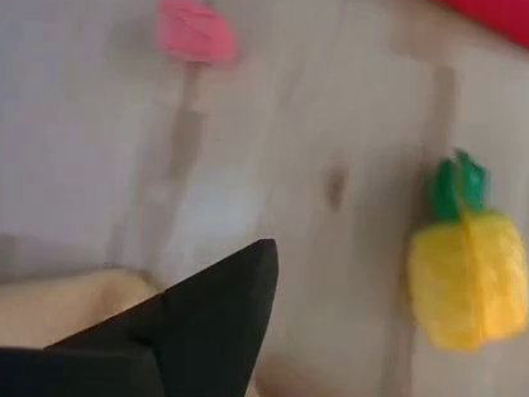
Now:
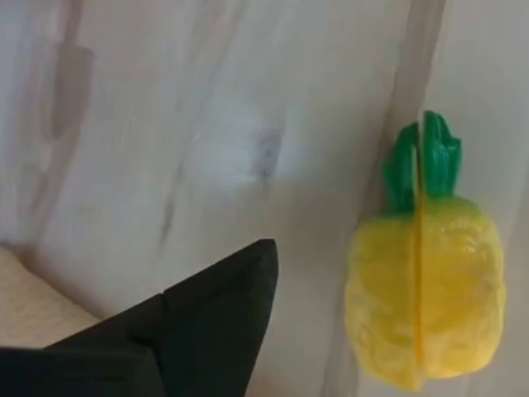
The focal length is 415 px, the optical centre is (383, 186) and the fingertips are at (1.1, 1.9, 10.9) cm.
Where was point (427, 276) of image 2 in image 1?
[478, 261]
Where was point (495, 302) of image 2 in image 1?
[525, 278]
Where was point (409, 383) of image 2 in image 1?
[469, 342]
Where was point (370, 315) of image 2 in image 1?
[436, 294]
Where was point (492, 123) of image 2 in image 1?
[500, 156]
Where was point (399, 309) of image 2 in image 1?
[460, 285]
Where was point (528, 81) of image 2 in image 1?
[521, 126]
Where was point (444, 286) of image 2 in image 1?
[491, 267]
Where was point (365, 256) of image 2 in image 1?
[427, 251]
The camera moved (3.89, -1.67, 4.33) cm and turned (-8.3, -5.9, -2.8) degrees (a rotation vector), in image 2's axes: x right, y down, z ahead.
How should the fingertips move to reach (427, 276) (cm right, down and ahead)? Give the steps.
Same point in image 1: (478, 261)
Lens distortion: small
With the camera's turn undone = (478, 261) rotated by (8.3, 5.9, 2.8) degrees = (520, 207)
Parallax in x = 520 - 427 = 93 px
Pixels from centre = 520 - 383 = 137 px
Depth = (focal length * move right - pixels from centre * move ahead) / parallax = (415 * 3.89 - 137 * 4.33) / 93 = (1614.35 - 593.21) / 93 = 1021.14 / 93 = 11.0 cm
Right of the camera = (x - centre x) * depth / focal length = (427 - 383) * 11.0 / 415 = 1.2 cm
Down from the camera = (y - centre y) * depth / focal length = (276 - 186) * 11.0 / 415 = 2.4 cm
Offset = (right, down, depth) - fingertips = (1.2, 2.4, 11.0) - (1.1, 1.9, 10.9) = (0.1, 0.5, 0.1) cm
Would closing now pinch that exact spot? yes
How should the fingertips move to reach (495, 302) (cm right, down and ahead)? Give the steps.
Same point in image 1: (525, 278)
Lens distortion: small
With the camera's turn undone = (525, 278) rotated by (8.3, 5.9, 2.8) degrees = (567, 227)
Parallax in y = 227 - 302 = -75 px
Pixels from centre = 227 - 186 = 41 px
Depth = (focal length * move down - pixels from centre * move ahead) / parallax = (415 * (-1.67) - 41 * 4.33) / (-75) = (-693.05 - 177.53) / (-75) = -870.58 / (-75) = 11.6 cm
Right of the camera = (x - centre x) * depth / focal length = (495 - 383) * 11.6 / 415 = 3.1 cm
Down from the camera = (y - centre y) * depth / focal length = (302 - 186) * 11.6 / 415 = 3.2 cm
Offset = (right, down, depth) - fingertips = (3.1, 3.2, 11.6) - (1.1, 1.9, 10.9) = (2.0, 1.3, 0.7) cm
Would closing now pinch that exact spot? maybe
